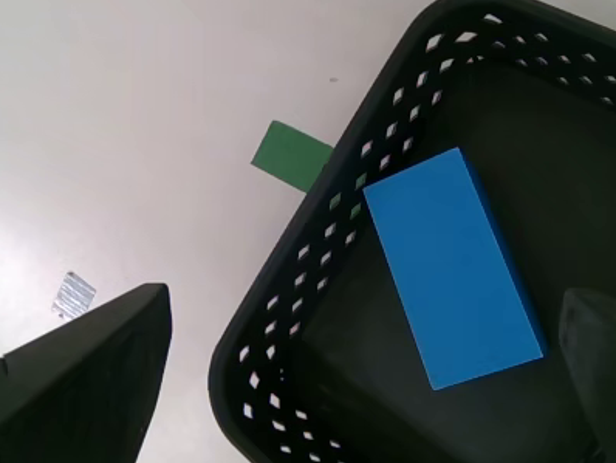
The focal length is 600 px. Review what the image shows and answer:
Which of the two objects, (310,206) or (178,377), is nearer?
(310,206)

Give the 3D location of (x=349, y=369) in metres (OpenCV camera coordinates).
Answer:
(0.019, 0.062, 0.276)

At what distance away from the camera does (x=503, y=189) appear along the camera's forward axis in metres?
0.255

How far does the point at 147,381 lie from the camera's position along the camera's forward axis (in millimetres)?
96

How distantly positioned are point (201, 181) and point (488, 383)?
0.566 feet

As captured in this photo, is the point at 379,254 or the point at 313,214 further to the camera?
the point at 379,254

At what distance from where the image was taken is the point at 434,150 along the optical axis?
0.880 ft

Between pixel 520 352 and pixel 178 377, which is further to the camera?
pixel 178 377

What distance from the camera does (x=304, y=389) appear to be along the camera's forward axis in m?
0.283

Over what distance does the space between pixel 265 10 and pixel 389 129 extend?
0.116 meters

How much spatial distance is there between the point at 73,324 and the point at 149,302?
1.3 cm

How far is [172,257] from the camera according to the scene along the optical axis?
1.054 ft

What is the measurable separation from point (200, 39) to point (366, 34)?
97 mm

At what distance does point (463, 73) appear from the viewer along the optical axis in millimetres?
263

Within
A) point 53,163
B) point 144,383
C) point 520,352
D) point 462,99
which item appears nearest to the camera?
point 144,383

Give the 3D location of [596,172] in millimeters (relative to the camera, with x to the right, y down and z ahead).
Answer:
(117, -24, 241)

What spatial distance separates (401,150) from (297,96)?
0.227 feet

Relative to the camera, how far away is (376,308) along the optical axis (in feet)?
0.895

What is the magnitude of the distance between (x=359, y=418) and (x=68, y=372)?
0.217 m

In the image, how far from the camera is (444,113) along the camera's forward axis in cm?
26.8

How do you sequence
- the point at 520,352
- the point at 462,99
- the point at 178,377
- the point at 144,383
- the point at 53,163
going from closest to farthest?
1. the point at 144,383
2. the point at 520,352
3. the point at 462,99
4. the point at 178,377
5. the point at 53,163

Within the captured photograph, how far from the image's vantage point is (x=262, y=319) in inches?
9.70

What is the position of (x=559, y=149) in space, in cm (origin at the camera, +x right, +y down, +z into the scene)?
(10.5, -3.4, 24.7)
